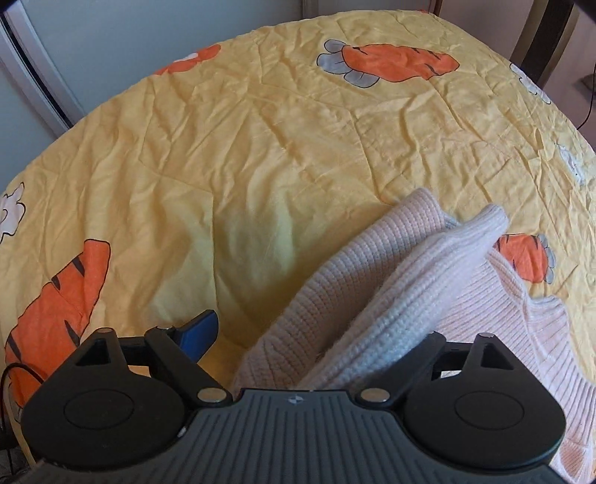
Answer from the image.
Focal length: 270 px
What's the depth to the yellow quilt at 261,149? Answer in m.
I'd estimate 0.21 m.

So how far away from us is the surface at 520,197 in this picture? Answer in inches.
About 8 in.

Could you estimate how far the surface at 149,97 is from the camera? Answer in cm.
24 cm, roughly.

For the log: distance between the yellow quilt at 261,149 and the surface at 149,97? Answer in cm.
The distance is about 16 cm.

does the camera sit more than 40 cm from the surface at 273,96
Nope

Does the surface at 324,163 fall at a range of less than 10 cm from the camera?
Nope

